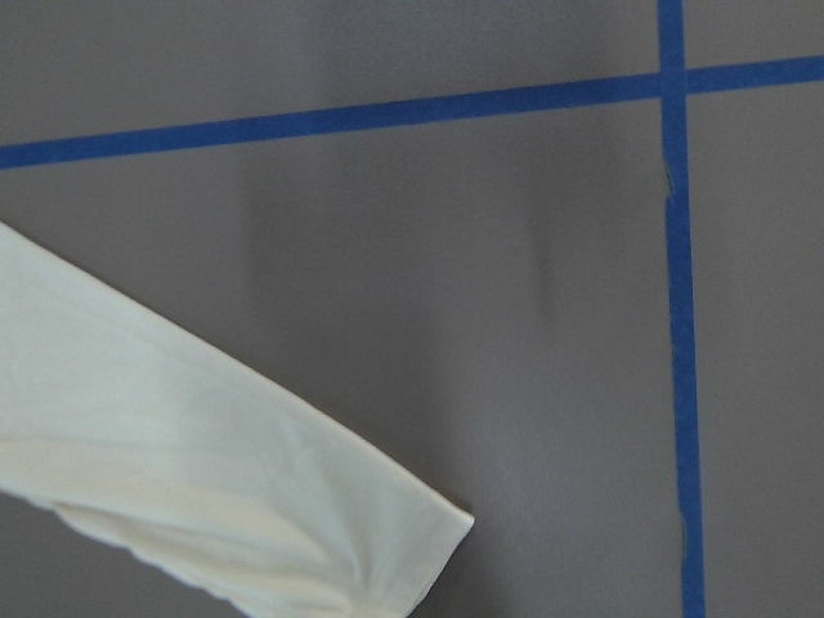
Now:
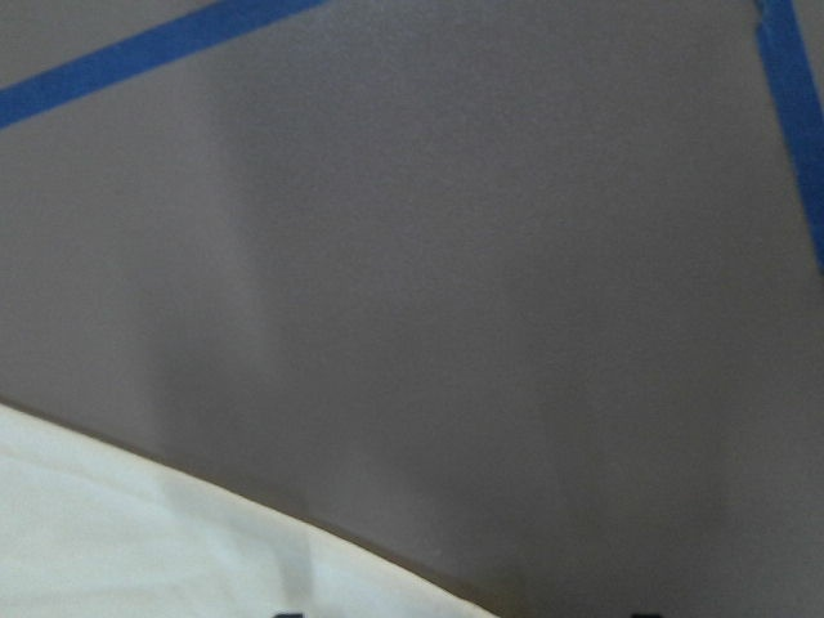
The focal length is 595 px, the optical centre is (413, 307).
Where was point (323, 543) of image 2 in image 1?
[358, 443]
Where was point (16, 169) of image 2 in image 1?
[209, 174]
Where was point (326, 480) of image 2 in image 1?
[367, 406]
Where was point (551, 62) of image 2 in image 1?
[554, 190]
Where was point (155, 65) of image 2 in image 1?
[316, 132]
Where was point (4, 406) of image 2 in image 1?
[167, 321]
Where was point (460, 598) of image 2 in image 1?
[433, 489]
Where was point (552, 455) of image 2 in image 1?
[505, 415]
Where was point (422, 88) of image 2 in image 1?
[477, 186]
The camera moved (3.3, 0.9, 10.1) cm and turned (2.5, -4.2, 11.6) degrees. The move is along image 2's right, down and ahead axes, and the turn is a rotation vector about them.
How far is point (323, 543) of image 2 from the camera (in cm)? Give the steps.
Match in image 1: (358, 443)
Lens distortion: small
Without the rotation = (358, 443) rotated by (-2.5, 4.2, -11.6) degrees = (432, 474)
Shift in x = 432 - 323 = 109 px
Pixels from centre = 432 - 413 = 19 px
Depth = (focal length * move right - pixels from centre * move ahead) / shift = (595 * 3.3 - 19 * 10.1) / 109 = (1963.5 - 191.9) / 109 = 1771.6 / 109 = 16.3 cm
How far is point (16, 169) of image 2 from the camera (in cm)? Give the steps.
Match in image 1: (209, 174)
Lens distortion: small
Without the rotation = (209, 174) rotated by (-2.5, 4.2, -11.6) degrees = (239, 242)
Shift in x = 239 - 16 = 223 px
Pixels from centre = 239 - 413 = -174 px
Depth = (focal length * move right - pixels from centre * move ahead) / shift = (595 * 3.3 - (-174) * 10.1) / 223 = (1963.5 - (-1757.4)) / 223 = 3720.9 / 223 = 16.7 cm
